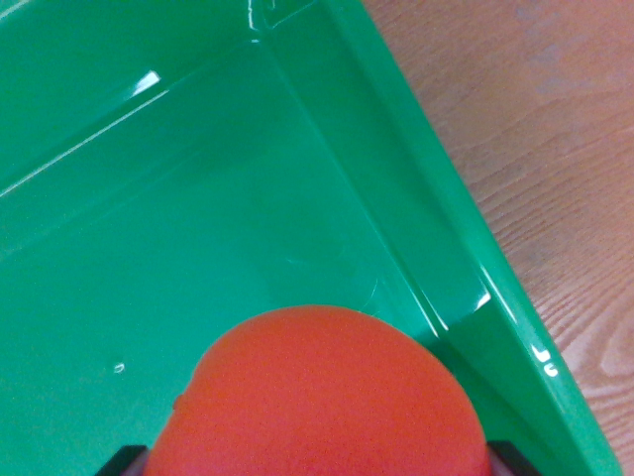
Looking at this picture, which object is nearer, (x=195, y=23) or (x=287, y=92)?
(x=195, y=23)

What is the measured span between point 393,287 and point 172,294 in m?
0.129

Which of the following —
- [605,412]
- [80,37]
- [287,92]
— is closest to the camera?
[80,37]

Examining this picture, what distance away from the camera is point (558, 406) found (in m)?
0.242

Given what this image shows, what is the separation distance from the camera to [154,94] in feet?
1.082

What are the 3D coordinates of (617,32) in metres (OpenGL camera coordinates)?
(0.163, 0.117, -0.336)

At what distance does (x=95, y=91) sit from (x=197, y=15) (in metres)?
0.064

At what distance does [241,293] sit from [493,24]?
205 mm

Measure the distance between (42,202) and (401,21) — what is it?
0.222 m

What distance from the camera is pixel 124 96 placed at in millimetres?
321

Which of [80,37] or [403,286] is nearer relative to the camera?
[80,37]

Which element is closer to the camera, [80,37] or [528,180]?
[80,37]

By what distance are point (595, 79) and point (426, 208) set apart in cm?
16.2

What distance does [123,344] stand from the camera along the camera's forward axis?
1.162ft

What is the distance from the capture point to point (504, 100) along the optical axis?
1.115ft

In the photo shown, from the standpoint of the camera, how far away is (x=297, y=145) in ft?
1.116

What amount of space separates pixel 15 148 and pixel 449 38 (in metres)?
0.235

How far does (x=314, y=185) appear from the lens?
0.344 m

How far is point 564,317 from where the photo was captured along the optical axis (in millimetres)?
361

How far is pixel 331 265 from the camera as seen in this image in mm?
352

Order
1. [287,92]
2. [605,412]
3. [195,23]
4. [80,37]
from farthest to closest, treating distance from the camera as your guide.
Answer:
[605,412], [287,92], [195,23], [80,37]

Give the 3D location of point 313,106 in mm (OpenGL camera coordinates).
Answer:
(-4, 74, -326)

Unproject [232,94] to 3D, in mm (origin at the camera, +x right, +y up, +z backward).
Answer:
(-49, 83, -334)
